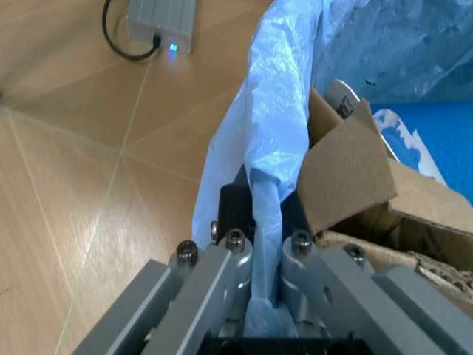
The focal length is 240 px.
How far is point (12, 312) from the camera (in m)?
0.358
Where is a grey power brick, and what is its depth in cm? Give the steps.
Pixel: (168, 18)
Endpoints: (127, 20), (193, 27)
Size in the image = sqrt((193 - 127)^2 + (27 - 20)^2) = 66 px
Physical size: about 13.3 cm
Depth = focal length * physical size / size in the image = 240 * 13.3 / 66 = 48.4 cm
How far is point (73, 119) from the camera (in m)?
0.445
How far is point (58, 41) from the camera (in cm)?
47.3
